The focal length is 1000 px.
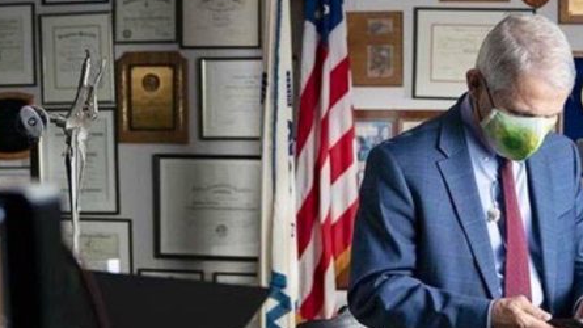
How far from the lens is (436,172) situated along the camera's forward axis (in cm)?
180

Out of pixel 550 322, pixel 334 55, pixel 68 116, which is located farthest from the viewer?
pixel 334 55

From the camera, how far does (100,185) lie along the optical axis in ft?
12.8

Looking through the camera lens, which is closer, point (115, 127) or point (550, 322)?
point (550, 322)

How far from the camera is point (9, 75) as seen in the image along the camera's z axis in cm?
392

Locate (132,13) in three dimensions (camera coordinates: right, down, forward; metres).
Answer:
(-0.61, -0.58, 3.83)

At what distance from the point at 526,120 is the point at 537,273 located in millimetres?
295

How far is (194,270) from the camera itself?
152 inches

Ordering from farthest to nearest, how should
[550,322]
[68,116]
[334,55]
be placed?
[334,55]
[68,116]
[550,322]

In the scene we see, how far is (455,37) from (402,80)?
0.24m

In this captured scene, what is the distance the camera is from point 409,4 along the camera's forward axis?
12.2 ft

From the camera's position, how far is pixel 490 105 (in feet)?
5.93

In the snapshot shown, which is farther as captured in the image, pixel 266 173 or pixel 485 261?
pixel 266 173

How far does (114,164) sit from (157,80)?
37 cm

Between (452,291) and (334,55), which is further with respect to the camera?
(334,55)

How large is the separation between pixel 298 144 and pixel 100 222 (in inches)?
36.2

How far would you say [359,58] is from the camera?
3741mm

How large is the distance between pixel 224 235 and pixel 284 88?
71 centimetres

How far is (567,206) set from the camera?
6.30ft

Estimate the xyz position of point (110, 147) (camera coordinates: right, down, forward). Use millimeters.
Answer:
(-706, -64, 3875)

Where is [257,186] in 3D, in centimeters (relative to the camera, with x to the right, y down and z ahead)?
(-13, 9, 382)

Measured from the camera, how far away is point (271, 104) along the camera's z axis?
3437 millimetres

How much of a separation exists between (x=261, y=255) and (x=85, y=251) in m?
0.81
